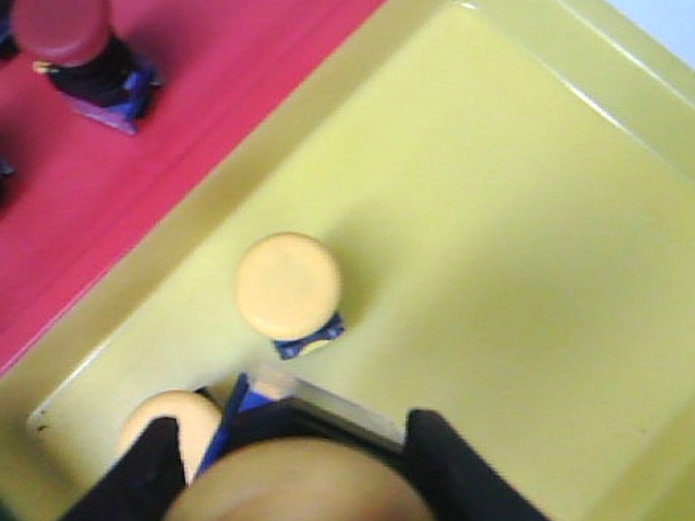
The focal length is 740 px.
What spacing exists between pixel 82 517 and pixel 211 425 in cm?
16.8

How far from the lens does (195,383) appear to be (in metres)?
0.321

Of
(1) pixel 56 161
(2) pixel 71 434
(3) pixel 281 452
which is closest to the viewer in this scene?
(3) pixel 281 452

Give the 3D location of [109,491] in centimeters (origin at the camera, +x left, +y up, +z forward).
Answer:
(2.8, -2.8, 8.7)

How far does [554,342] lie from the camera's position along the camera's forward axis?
0.325 meters

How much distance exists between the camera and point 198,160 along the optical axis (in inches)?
12.30

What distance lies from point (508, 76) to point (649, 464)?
7.09 inches

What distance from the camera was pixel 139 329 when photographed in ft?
1.071

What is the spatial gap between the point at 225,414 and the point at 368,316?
0.697ft

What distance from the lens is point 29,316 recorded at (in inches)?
11.71

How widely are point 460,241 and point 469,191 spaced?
2.4 cm

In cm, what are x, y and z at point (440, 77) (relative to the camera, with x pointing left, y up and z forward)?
(-4.3, 8.6, 35.4)

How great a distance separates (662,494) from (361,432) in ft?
0.768

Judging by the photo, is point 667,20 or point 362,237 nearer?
point 362,237

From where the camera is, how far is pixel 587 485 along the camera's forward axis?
313 mm

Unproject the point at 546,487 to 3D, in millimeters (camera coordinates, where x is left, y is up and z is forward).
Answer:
(-81, -93, 313)

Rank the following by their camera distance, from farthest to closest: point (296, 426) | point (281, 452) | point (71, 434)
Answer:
1. point (71, 434)
2. point (296, 426)
3. point (281, 452)

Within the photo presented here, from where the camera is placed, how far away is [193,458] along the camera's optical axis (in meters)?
0.243

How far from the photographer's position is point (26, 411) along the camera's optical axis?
31.3 centimetres

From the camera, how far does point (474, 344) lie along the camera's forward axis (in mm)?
325

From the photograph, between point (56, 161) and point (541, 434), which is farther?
point (56, 161)

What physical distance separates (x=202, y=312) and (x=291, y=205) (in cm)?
6.3

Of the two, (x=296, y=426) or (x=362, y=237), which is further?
(x=362, y=237)
